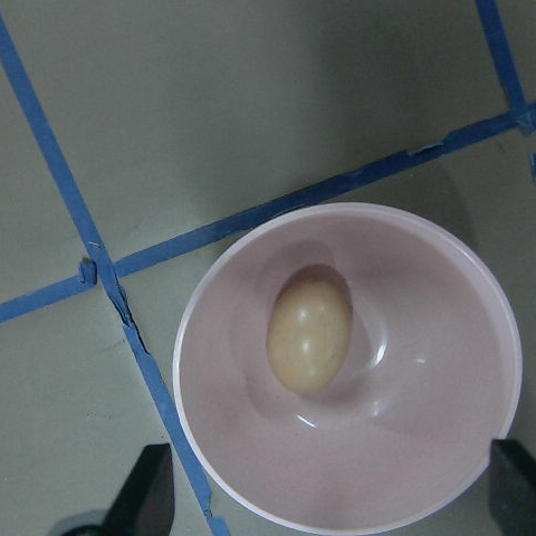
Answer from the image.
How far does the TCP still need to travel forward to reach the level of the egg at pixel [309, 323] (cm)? 10 centimetres
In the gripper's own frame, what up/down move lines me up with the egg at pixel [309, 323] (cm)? up: 2 centimetres
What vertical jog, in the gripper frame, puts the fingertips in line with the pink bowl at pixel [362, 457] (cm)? down: 5 centimetres
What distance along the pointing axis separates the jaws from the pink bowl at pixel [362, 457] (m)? 0.10 metres
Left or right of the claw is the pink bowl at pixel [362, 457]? right
